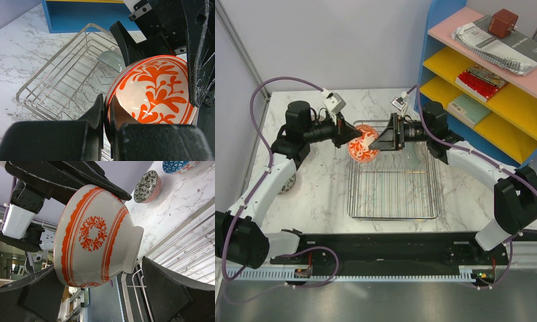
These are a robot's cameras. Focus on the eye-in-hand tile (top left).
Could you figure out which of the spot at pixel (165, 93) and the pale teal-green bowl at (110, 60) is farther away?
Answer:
The pale teal-green bowl at (110, 60)
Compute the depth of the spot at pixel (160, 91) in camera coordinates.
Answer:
~17.4 centimeters
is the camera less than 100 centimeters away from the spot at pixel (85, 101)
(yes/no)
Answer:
Yes
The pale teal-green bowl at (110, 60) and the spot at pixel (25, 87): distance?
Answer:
~21.2 centimeters
